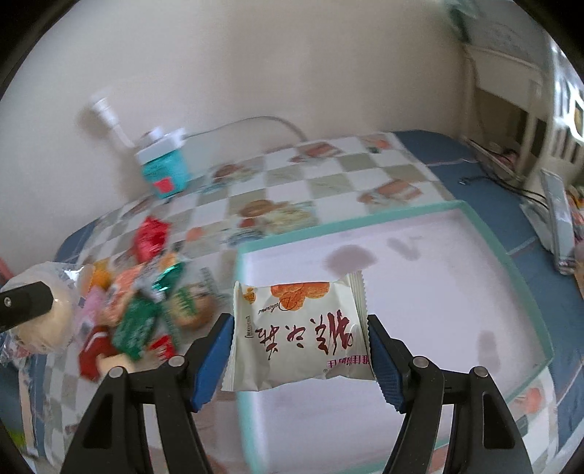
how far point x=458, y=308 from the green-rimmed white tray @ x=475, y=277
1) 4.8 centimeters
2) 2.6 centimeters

1

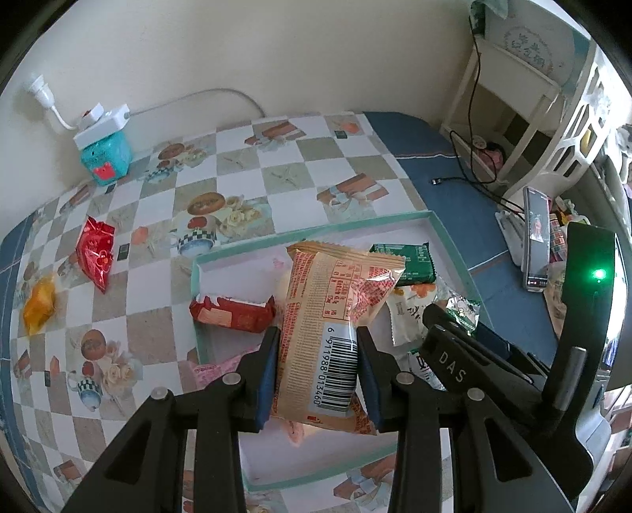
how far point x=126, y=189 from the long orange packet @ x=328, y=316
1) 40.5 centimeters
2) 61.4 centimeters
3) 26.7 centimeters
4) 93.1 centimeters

1

